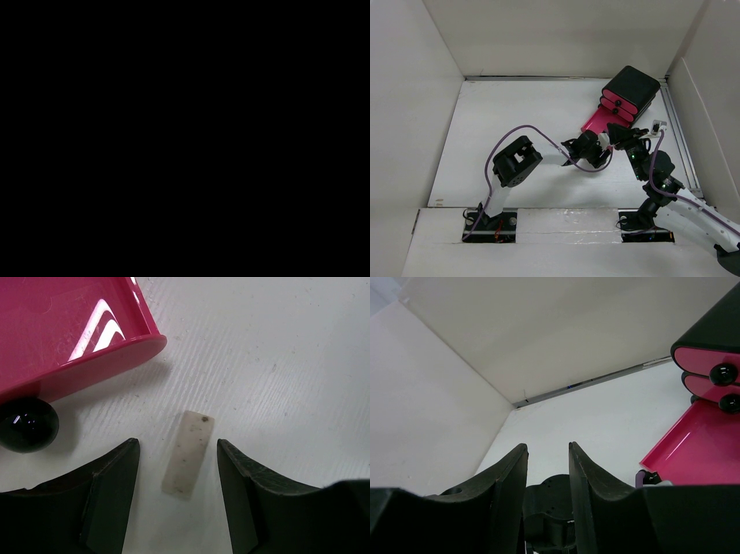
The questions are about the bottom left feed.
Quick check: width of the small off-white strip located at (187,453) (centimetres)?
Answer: ~2.2 centimetres
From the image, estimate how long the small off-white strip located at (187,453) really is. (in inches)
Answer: ~2.3 inches
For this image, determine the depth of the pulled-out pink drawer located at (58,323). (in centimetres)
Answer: ~14.5 centimetres
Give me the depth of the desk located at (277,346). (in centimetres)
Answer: ~17.0 centimetres
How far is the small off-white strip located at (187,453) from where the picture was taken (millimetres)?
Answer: ~156 millimetres
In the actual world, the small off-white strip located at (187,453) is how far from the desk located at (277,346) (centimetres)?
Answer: ~10.5 centimetres
